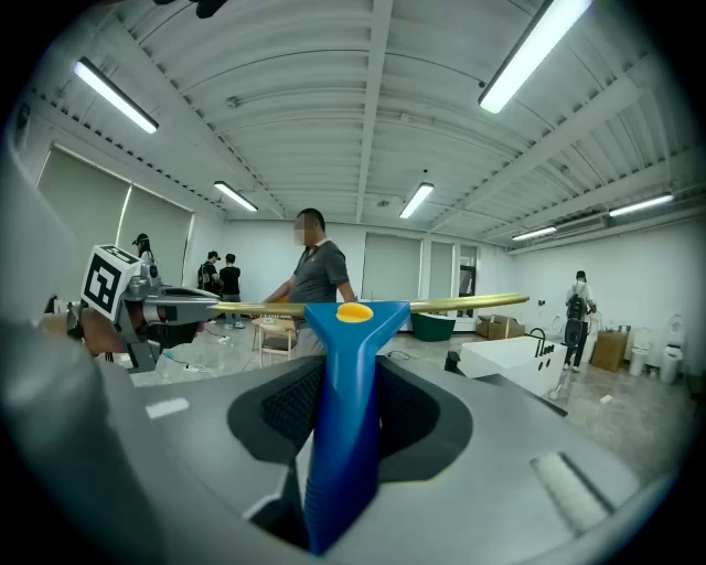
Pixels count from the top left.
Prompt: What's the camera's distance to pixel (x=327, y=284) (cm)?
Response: 108.4 cm

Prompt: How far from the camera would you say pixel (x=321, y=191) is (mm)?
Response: 2822 mm

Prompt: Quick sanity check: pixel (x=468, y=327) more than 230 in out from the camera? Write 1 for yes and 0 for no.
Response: 0

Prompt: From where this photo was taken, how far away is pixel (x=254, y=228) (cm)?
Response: 411.0 cm

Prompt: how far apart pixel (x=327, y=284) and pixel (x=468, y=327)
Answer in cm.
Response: 471.6 cm

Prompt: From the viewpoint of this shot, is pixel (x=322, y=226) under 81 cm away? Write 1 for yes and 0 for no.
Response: 0

